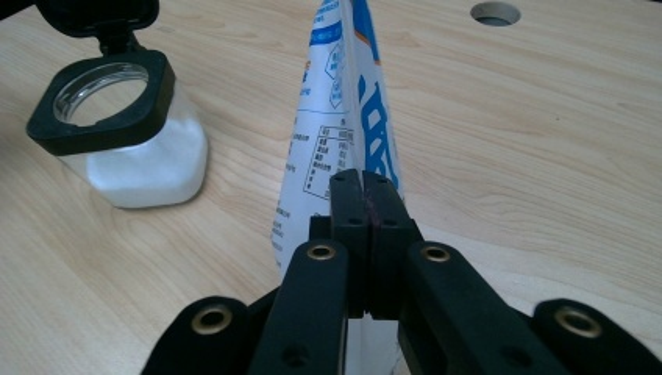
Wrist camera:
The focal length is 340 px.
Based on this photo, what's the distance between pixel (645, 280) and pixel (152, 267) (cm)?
around 29.6 centimetres
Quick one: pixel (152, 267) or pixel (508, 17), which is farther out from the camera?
pixel (508, 17)
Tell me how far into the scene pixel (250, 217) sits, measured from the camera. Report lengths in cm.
around 23.7 centimetres
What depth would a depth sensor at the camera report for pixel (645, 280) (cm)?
around 19.0 centimetres
